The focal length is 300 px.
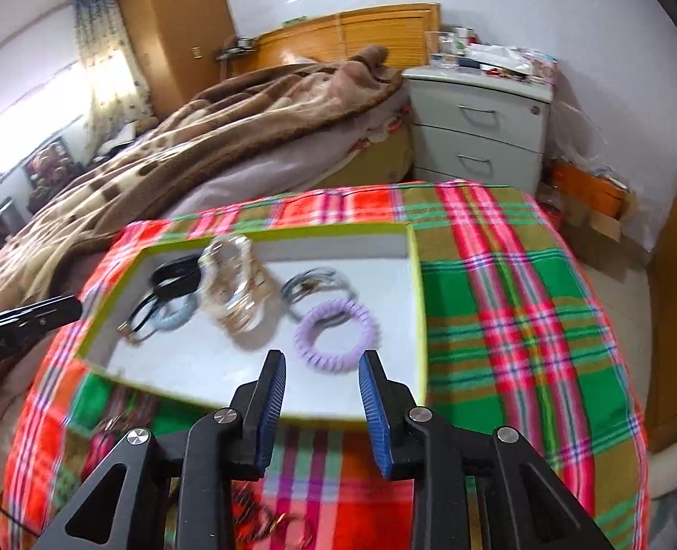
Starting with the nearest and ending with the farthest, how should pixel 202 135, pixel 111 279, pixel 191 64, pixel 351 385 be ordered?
pixel 351 385, pixel 111 279, pixel 202 135, pixel 191 64

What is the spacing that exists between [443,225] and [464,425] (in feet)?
0.60

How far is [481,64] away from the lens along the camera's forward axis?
636 millimetres

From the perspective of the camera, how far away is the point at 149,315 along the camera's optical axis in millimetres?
223

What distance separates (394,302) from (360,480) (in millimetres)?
123

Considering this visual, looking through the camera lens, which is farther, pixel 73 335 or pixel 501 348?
pixel 73 335

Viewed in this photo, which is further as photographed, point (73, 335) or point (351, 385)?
point (73, 335)

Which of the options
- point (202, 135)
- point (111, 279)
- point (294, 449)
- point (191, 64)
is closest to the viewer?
point (294, 449)

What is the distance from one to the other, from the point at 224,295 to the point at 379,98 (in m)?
0.66

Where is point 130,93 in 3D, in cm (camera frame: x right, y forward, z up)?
(-165.4, 161.3, 151.6)

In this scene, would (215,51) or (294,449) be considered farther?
(215,51)

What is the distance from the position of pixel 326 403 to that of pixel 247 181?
1.554ft

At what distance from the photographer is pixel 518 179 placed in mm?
645

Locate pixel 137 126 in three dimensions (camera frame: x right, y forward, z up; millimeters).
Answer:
(-1543, 1693, 1192)

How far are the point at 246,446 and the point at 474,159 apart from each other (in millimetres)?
827

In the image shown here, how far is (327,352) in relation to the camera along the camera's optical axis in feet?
0.62

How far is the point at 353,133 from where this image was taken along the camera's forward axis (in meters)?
0.65

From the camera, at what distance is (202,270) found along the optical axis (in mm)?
239

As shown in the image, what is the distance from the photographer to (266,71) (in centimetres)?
108.9

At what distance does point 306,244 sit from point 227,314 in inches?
3.69

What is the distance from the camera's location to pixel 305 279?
0.744 ft

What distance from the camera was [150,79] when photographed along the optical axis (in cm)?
153.2

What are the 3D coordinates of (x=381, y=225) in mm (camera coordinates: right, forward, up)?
(33, 227, 39)
